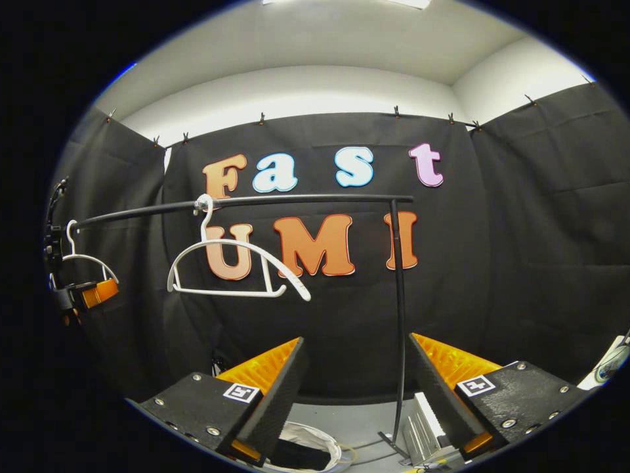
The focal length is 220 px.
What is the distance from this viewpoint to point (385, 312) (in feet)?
3.25

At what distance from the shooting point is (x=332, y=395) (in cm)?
101.9

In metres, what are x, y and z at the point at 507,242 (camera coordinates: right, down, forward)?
(1.106, 0.029, 0.829)

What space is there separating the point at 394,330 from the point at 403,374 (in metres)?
0.55

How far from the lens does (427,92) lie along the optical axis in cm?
130.8

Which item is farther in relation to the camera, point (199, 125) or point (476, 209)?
point (199, 125)

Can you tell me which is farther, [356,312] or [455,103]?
[455,103]

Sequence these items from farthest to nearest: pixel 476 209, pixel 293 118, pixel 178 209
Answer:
pixel 293 118
pixel 476 209
pixel 178 209

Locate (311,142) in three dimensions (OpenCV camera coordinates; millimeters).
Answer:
(-41, -622, 1122)

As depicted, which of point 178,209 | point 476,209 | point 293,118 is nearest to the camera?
point 178,209

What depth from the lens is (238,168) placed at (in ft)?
3.74

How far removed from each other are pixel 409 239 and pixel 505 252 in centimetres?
63.8

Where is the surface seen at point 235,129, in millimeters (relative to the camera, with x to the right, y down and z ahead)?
(-573, -811, 1178)

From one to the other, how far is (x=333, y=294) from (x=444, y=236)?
707 millimetres

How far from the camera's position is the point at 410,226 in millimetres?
1001

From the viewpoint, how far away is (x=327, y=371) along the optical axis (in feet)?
3.36

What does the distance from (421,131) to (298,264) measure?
1213 mm

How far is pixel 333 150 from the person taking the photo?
3.604ft

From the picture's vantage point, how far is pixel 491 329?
32.25 inches

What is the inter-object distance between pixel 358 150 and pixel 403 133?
356 mm

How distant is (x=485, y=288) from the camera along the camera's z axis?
0.92 m

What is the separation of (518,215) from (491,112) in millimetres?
1134

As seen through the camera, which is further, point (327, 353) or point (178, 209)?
point (327, 353)
